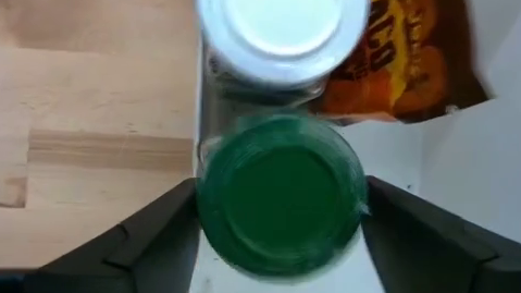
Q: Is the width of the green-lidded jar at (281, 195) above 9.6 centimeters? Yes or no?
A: No.
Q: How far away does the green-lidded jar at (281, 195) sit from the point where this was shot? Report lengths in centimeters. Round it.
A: Around 9 centimeters.
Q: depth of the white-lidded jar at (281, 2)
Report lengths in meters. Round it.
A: About 0.09 meters.
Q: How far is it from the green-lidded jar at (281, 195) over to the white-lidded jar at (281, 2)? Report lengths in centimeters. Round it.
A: I get 5 centimeters.
